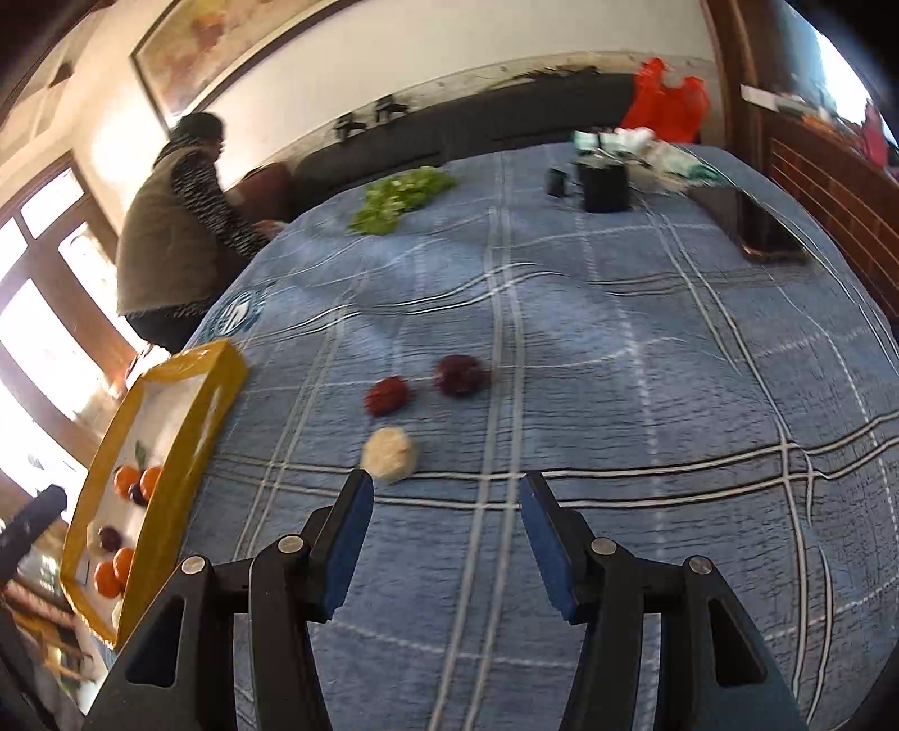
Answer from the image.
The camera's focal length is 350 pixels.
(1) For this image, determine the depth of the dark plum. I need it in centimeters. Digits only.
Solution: 19.3
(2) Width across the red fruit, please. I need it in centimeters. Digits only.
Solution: 2.2
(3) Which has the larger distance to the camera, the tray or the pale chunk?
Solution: tray
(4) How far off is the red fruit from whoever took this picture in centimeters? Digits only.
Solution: 21.0
